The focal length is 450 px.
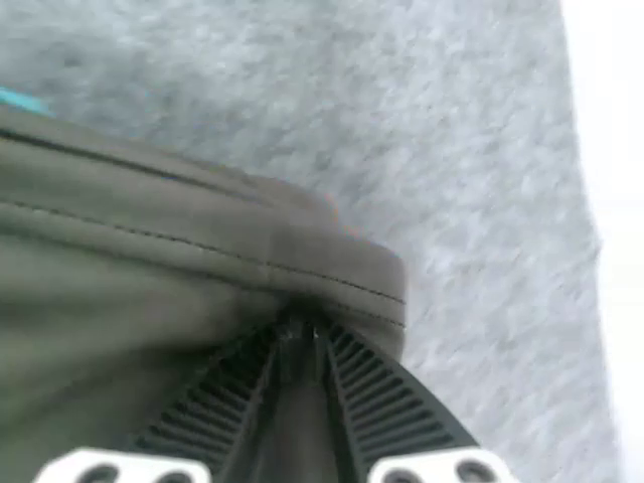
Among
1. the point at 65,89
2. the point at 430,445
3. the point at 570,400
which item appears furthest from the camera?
the point at 570,400

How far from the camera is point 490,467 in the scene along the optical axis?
2.90 inches

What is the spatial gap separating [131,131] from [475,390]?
0.634 ft

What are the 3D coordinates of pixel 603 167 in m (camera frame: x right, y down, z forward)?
(0.159, -0.044, 0.266)

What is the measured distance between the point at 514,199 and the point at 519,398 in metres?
0.106

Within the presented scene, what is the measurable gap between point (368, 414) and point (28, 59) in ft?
0.496

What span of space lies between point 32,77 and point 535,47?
0.807 ft

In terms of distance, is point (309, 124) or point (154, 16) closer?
point (154, 16)

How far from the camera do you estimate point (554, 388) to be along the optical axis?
10.01 inches

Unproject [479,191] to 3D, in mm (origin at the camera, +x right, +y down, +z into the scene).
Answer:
(76, -26, 234)

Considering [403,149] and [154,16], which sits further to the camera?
[403,149]

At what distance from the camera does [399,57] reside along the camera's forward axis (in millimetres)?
214

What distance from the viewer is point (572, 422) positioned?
0.852 feet

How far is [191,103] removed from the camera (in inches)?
6.67

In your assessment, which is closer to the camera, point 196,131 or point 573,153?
point 196,131

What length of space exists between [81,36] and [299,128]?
83mm

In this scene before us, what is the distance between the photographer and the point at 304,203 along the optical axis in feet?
0.536

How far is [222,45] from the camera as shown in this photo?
176mm

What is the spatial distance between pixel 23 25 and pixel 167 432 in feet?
0.462

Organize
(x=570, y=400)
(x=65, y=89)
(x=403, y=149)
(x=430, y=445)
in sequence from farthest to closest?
(x=570, y=400) → (x=403, y=149) → (x=65, y=89) → (x=430, y=445)

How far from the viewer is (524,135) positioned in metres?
0.251

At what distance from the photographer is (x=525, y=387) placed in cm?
24.3

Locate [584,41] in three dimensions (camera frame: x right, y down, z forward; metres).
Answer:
(0.152, -0.121, 0.274)
